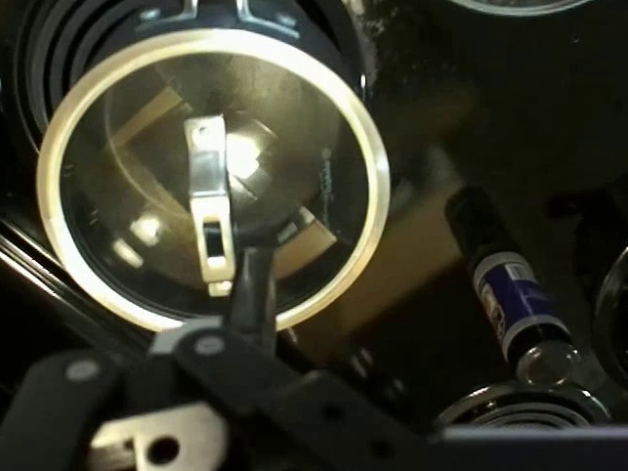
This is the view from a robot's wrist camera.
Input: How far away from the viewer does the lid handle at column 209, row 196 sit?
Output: About 31.7 centimeters
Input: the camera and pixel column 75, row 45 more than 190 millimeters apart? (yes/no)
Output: Yes
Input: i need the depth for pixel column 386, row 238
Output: About 53.7 centimeters
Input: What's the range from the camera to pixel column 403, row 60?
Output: About 46.5 centimeters
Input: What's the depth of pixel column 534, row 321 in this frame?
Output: About 47.8 centimeters
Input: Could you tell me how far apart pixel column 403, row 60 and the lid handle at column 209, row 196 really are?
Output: About 20.6 centimeters
